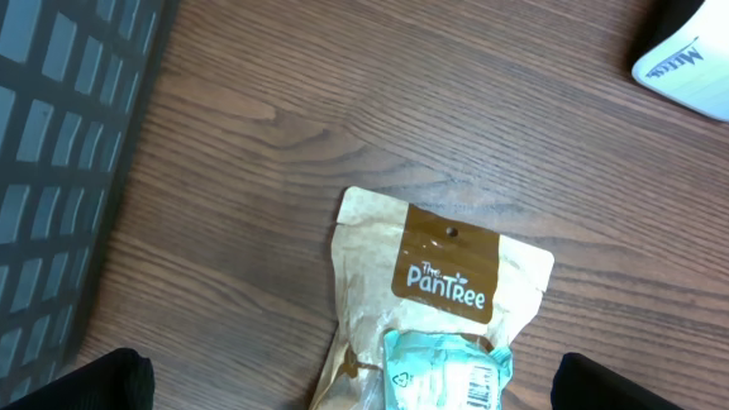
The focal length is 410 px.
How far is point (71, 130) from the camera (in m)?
0.194
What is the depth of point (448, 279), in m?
0.259
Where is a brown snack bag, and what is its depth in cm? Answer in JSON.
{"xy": [434, 276], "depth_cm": 25.8}
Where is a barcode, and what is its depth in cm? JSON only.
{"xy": [479, 394], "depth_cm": 23.6}
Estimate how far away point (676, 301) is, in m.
0.289
